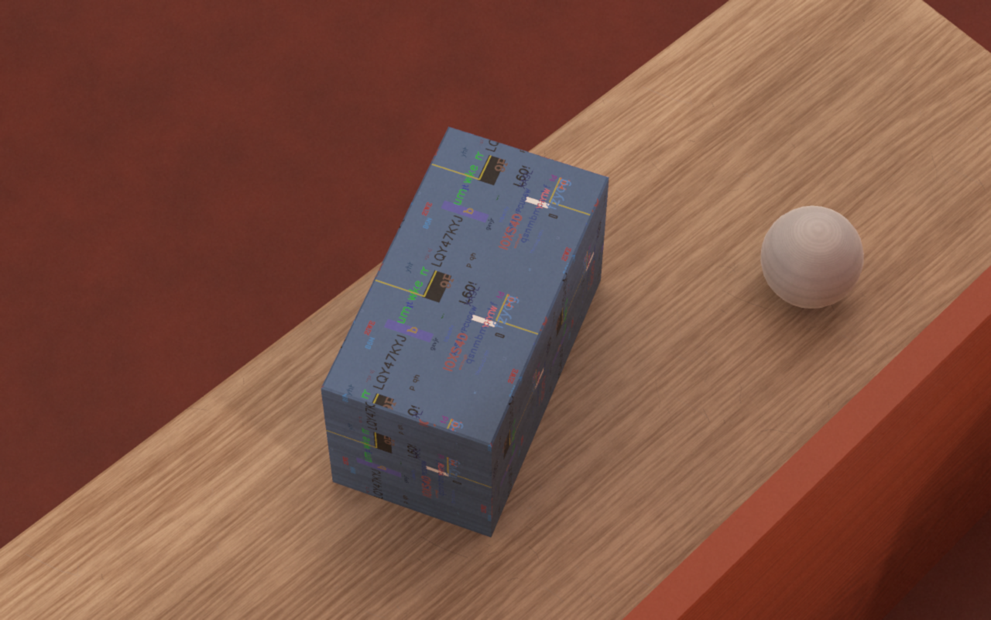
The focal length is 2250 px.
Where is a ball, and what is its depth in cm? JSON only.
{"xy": [812, 256], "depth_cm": 85.8}
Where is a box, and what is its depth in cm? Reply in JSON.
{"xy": [466, 331], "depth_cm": 79.8}
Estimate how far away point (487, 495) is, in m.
0.808
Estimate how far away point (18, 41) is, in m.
1.951
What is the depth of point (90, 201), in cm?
186.5
